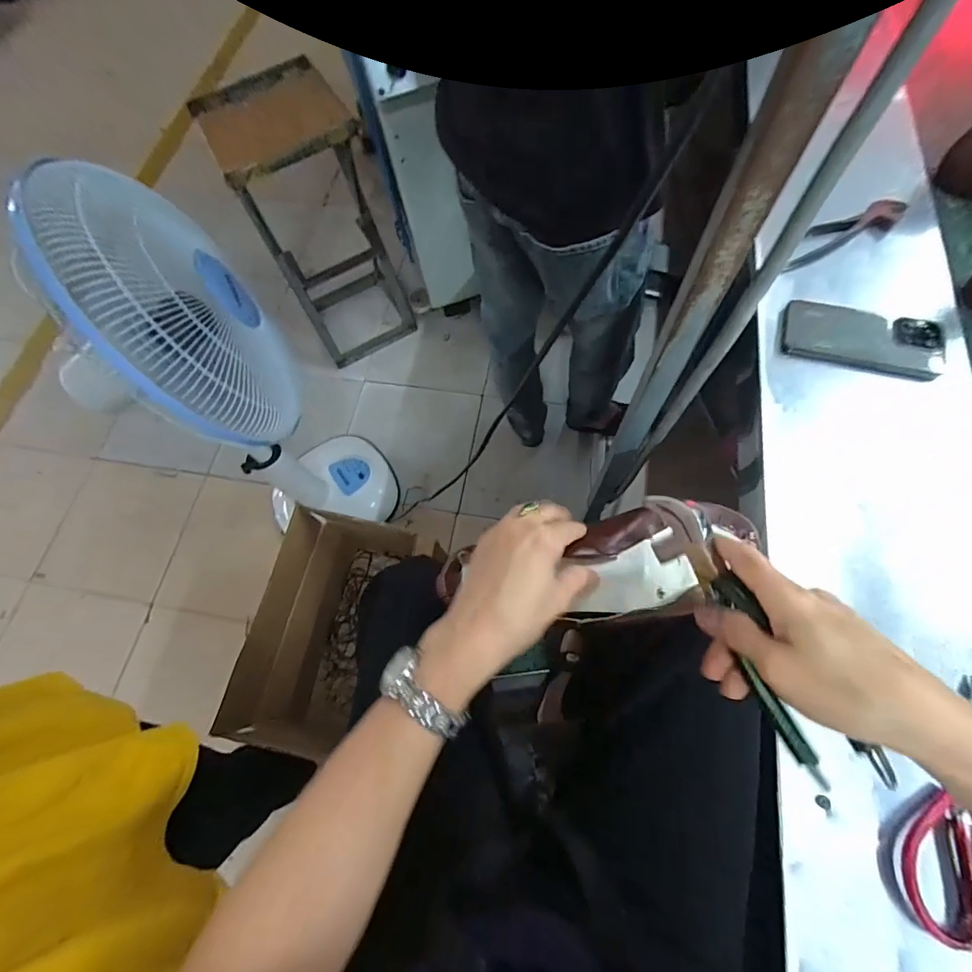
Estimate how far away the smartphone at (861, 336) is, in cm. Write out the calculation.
Edge pixels: (779, 326), (945, 353)
Actual size across the view ≈ 20.4 cm
Apparent size = √((945 - 779)² + (353 - 326)²) = 168 px
Focal length ≈ 460 px
Depth = focal length × actual size / apparent size = 460 × 20.4 / 168 = 55.9 cm
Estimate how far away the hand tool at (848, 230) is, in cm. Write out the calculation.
Edge pixels: (788, 263), (901, 217)
Actual size across the view ≈ 16.5 cm
Apparent size = √((901 - 788)² + (263 - 217)²) = 122 px
Depth = focal length × actual size / apparent size = 460 × 16.5 / 122 = 62.2 cm
